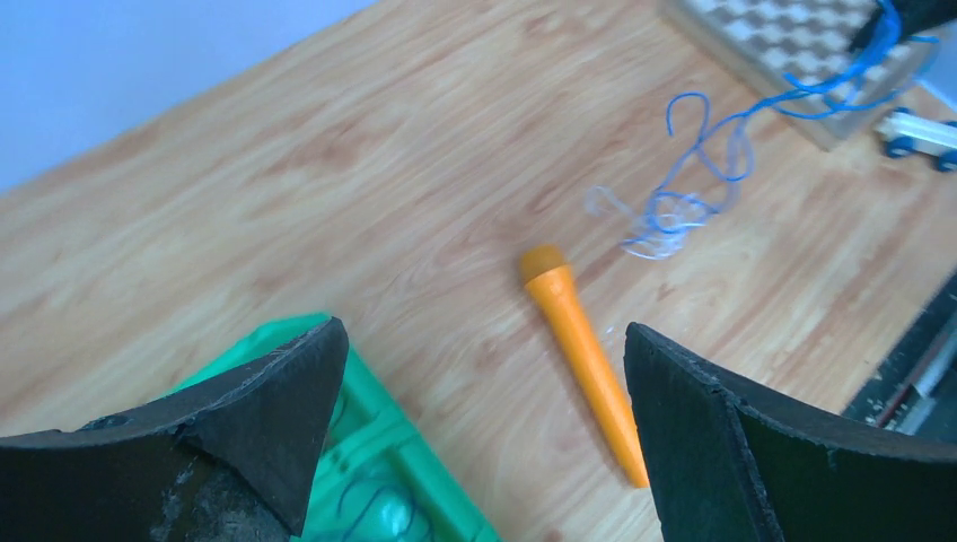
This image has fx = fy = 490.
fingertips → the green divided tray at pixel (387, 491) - 322 mm
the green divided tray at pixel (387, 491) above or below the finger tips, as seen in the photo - below
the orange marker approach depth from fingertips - 207 mm
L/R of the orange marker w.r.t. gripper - right
